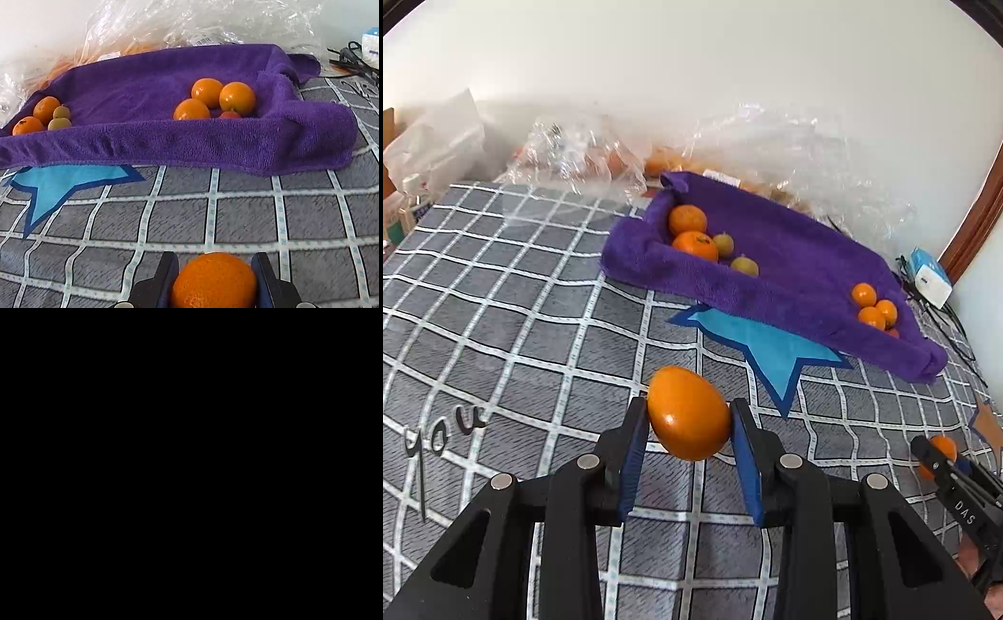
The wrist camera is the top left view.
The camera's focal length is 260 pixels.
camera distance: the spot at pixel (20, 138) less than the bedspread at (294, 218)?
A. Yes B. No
B
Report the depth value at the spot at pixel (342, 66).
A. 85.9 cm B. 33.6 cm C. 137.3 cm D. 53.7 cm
B
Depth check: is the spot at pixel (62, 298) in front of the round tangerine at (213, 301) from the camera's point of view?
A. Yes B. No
B
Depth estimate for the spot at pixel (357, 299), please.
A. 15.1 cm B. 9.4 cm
B
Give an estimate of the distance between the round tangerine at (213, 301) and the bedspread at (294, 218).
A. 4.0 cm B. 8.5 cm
B
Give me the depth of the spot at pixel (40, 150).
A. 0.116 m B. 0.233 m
B
